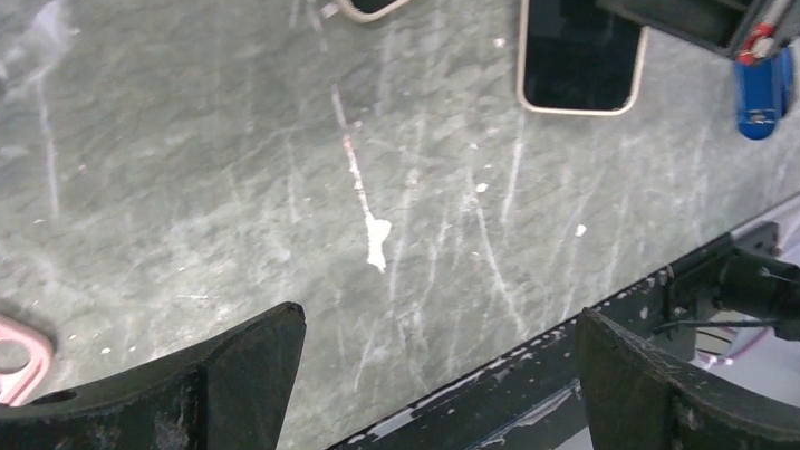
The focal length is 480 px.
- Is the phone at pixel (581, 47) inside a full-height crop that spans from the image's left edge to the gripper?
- No.
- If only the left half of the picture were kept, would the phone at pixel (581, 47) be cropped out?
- Yes.
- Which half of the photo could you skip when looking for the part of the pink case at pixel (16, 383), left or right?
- Right.
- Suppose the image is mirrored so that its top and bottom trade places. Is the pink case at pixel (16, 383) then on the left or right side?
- Left.
